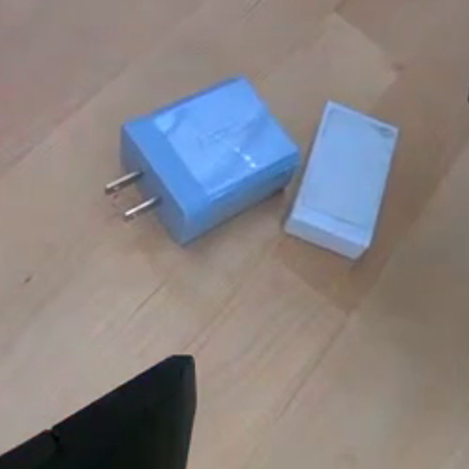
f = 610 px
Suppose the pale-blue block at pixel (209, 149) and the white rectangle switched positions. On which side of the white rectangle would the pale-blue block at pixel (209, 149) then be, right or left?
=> right
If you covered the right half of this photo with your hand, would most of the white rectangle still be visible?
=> no
